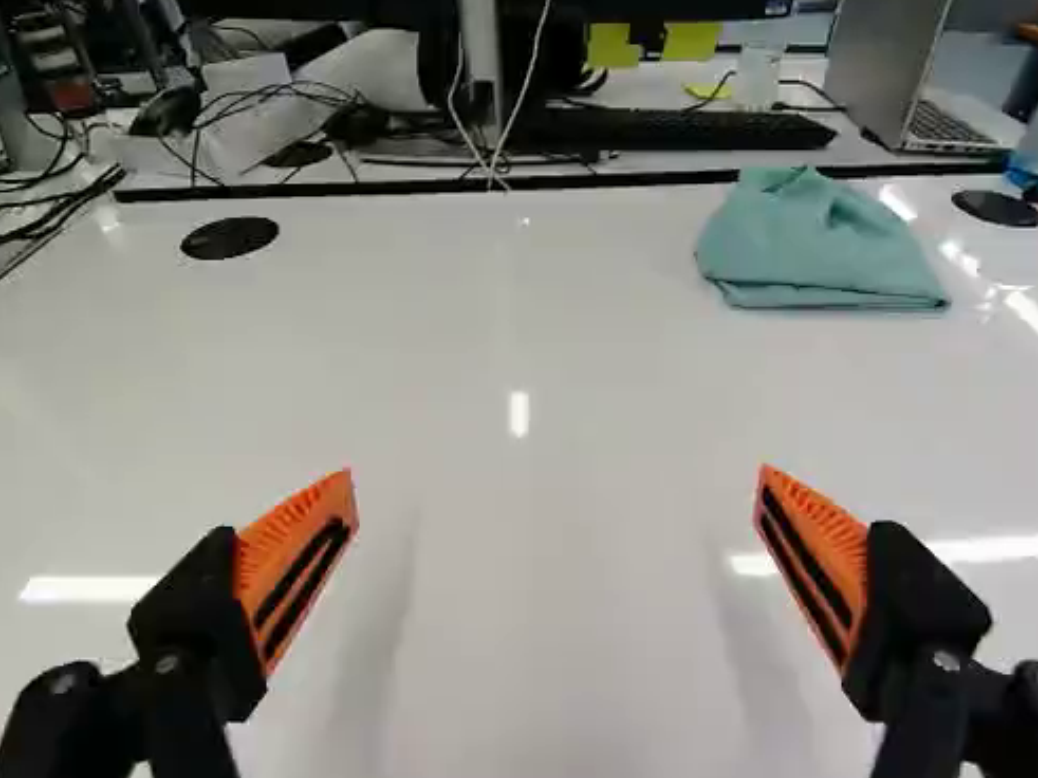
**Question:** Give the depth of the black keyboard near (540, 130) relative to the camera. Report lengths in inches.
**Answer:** 25.9 inches.

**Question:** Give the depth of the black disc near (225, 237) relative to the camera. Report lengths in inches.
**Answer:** 20.0 inches.

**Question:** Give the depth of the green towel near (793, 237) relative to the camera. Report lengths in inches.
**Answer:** 17.0 inches.

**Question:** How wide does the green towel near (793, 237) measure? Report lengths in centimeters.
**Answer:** 19.2 centimeters.

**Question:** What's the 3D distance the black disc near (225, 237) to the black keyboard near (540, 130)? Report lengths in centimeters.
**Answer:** 39.4 centimeters.

